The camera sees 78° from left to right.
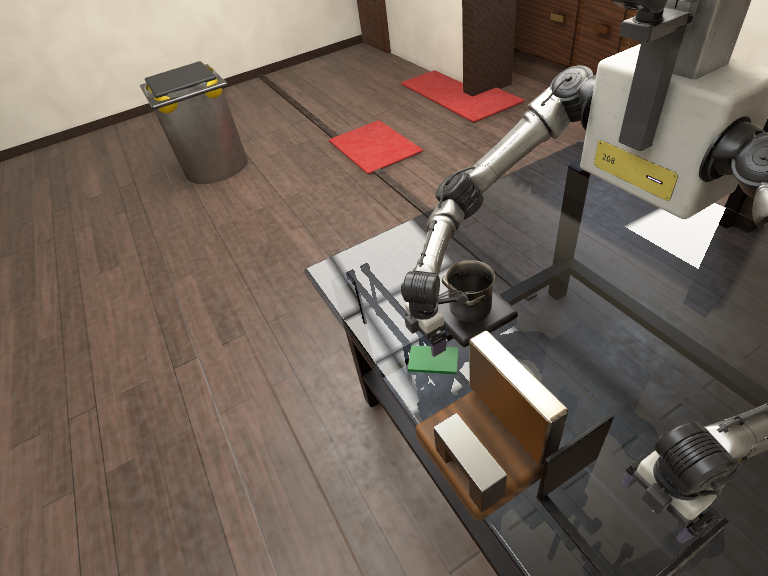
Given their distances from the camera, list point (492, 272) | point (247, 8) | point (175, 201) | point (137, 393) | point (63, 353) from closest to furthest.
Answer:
point (492, 272), point (137, 393), point (63, 353), point (175, 201), point (247, 8)

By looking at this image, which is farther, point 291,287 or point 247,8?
point 247,8

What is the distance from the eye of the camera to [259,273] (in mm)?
2903

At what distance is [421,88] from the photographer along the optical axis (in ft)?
14.66

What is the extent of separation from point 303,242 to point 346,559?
1898mm

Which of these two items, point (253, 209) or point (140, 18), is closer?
point (253, 209)

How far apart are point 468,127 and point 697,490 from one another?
359.3 cm

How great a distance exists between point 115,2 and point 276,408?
4305 mm

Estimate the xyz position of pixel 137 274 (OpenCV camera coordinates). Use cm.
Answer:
(-158.2, -8.7, 305.2)

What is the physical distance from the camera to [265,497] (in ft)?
6.26

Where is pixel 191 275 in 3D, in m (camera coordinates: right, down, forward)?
(-1.204, -0.078, 2.974)

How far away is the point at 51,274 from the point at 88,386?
117.7 centimetres

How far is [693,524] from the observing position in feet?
2.35

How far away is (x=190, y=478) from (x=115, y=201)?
8.666 feet

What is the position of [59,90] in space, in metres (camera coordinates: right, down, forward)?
(-3.079, -1.874, 4.513)

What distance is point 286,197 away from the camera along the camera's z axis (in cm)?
347.7

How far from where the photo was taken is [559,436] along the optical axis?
3.023 feet

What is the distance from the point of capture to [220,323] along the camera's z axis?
2640 mm

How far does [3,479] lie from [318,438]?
142.6 cm

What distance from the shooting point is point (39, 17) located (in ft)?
13.62

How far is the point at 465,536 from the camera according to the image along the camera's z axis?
1712 mm

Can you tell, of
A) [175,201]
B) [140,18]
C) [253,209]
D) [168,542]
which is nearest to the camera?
[168,542]

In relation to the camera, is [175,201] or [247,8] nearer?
[175,201]
